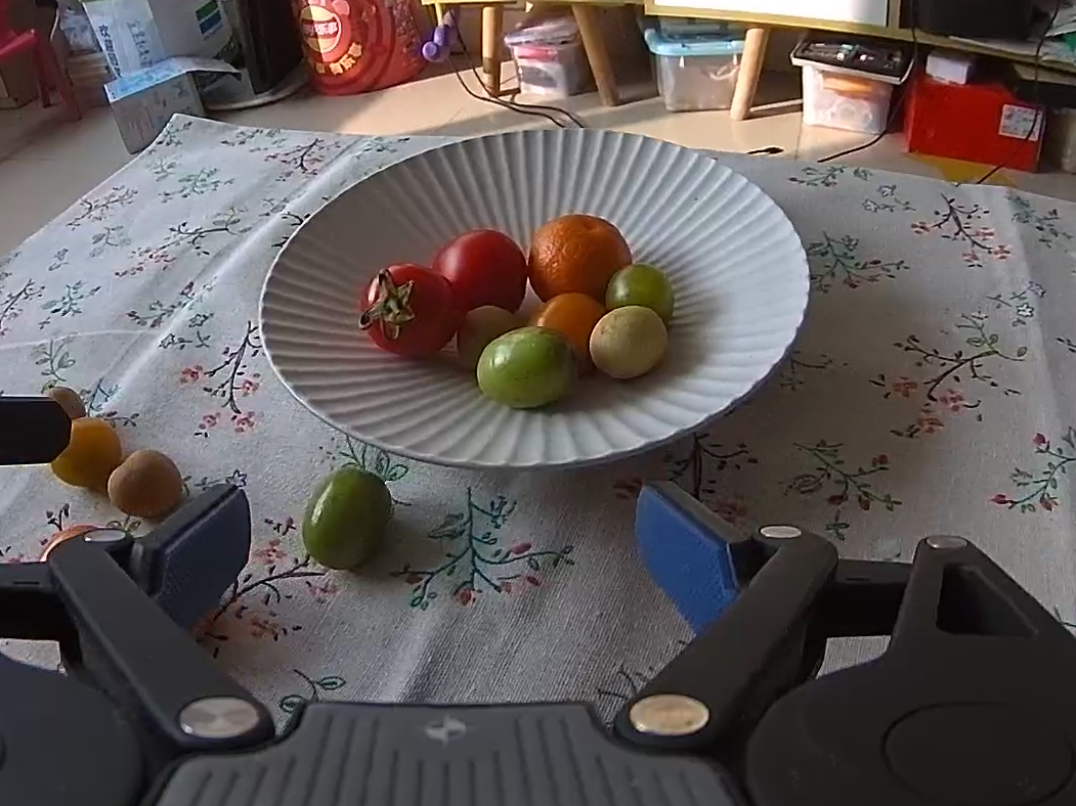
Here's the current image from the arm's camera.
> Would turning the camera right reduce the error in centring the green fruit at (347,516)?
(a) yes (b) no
b
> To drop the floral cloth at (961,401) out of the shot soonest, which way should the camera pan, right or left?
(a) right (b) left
b
